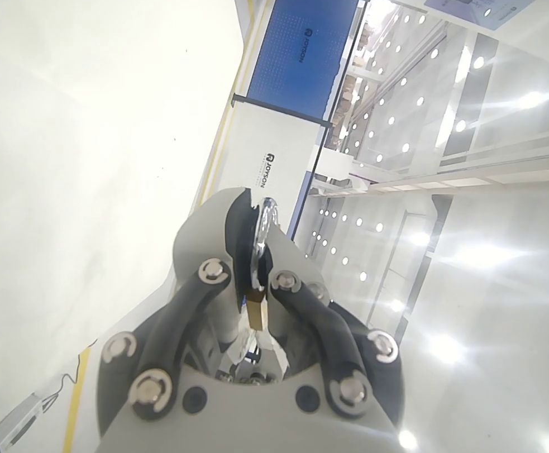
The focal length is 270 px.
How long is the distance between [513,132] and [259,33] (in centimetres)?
326.0

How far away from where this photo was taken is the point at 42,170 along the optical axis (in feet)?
0.622

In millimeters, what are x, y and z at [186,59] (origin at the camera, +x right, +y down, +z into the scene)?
(-123, -233, 352)

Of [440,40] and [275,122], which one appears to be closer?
[275,122]

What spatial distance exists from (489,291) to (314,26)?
365.9 centimetres

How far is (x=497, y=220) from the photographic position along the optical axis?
3318mm

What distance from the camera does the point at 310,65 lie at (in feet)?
9.571

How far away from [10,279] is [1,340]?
6.0 cm

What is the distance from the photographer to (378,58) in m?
5.494

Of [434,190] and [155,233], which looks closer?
[155,233]

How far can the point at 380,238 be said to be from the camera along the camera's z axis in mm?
5928

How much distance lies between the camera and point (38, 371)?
0.272m

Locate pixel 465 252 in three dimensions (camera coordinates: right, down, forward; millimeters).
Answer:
(2578, 348, 3673)

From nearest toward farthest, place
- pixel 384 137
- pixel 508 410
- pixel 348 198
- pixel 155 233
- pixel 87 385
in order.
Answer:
pixel 155 233 < pixel 87 385 < pixel 508 410 < pixel 384 137 < pixel 348 198

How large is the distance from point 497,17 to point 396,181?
3217 mm

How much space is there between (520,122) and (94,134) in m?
4.357

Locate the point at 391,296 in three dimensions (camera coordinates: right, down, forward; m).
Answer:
(2.303, 1.388, 5.412)

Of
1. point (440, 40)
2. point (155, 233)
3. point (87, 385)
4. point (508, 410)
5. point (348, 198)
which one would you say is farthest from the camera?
point (348, 198)

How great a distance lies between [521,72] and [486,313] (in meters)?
2.904

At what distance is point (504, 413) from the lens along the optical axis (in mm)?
2741

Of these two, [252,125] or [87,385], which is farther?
[252,125]

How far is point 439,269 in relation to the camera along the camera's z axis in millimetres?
4080

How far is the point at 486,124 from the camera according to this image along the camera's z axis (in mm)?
3589
